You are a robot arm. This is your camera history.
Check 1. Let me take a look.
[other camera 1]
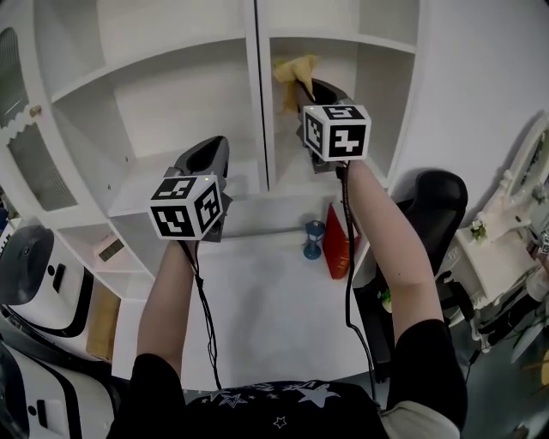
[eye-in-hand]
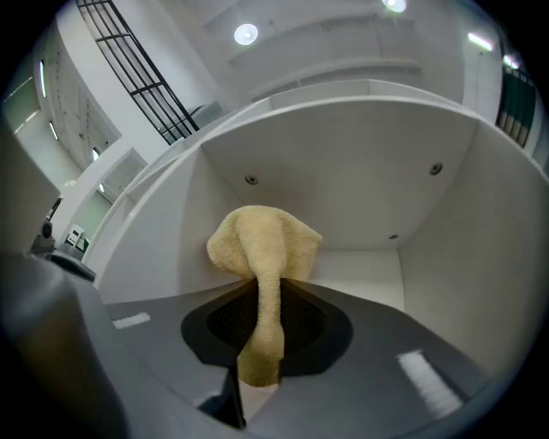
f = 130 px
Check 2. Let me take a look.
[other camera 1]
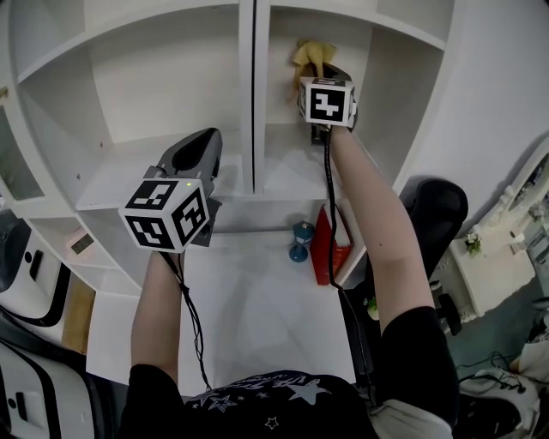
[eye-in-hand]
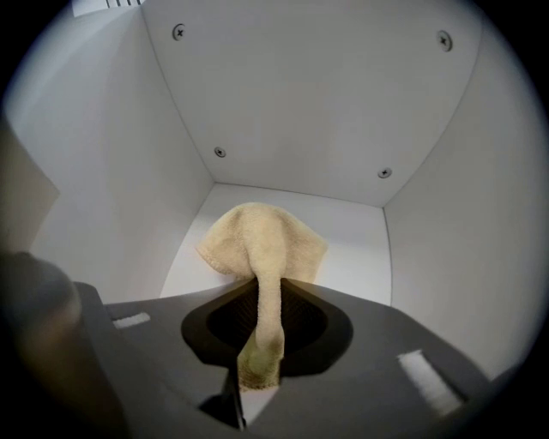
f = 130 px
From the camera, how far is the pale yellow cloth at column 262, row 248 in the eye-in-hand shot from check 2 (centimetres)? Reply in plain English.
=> 10.2 cm, roughly.
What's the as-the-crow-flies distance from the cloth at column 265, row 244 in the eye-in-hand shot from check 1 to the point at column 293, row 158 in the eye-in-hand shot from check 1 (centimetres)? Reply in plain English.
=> That's roughly 7.6 cm.
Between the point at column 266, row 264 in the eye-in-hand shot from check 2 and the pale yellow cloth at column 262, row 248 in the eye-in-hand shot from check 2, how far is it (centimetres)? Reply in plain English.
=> They're about 1.3 cm apart.
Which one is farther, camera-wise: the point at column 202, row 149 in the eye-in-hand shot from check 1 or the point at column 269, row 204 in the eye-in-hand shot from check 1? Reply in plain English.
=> Farther: the point at column 269, row 204 in the eye-in-hand shot from check 1
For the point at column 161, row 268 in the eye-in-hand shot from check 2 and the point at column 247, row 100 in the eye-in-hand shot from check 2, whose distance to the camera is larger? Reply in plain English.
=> I'd go with the point at column 161, row 268 in the eye-in-hand shot from check 2.
